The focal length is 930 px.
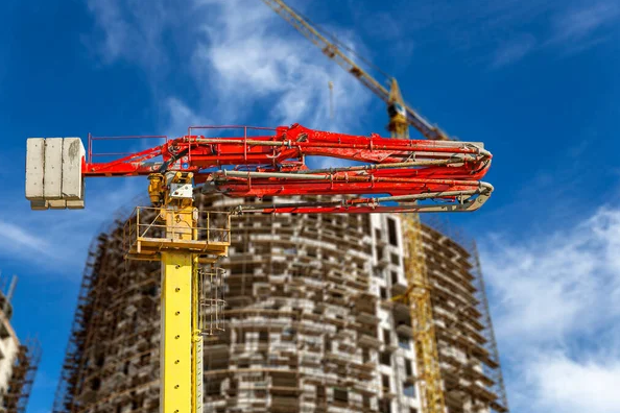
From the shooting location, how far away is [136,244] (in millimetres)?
30884

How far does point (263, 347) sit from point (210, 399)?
655cm

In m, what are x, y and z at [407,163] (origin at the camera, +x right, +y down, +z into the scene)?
(3.45, -1.53, 32.97)

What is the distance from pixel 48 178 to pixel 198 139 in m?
5.26

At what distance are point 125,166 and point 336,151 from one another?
7.59m

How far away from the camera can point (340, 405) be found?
78941mm

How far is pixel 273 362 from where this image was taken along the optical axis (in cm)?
7881

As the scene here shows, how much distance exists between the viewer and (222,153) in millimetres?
32997

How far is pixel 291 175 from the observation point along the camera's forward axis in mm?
31781

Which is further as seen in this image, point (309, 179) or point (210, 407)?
point (210, 407)

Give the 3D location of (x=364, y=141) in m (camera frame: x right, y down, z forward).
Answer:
(2.00, -2.38, 34.06)

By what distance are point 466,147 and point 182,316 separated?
12241mm

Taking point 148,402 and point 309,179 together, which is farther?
point 148,402

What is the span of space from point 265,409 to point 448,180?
46.1 metres

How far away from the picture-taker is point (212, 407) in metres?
75.4

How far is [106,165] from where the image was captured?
32.7m

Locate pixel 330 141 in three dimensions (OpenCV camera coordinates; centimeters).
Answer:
(74, -238, 3394)

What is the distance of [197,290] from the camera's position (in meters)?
31.0

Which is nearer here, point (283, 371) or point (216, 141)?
point (216, 141)

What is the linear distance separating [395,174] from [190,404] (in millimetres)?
11437

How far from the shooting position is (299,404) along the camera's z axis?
7687 cm
